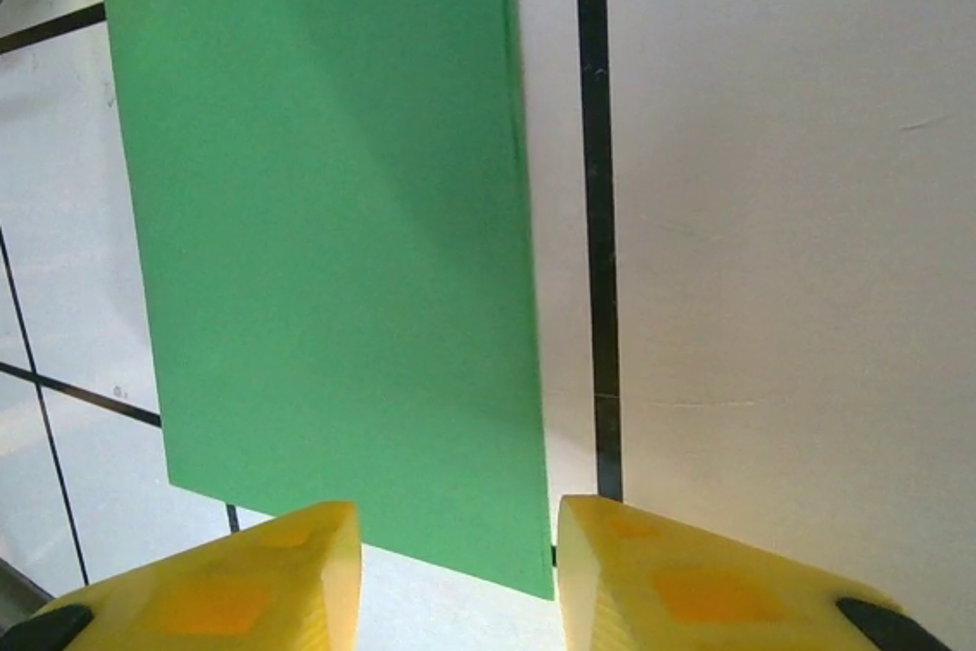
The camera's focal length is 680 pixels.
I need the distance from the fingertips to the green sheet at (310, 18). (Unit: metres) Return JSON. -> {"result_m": 0.084}
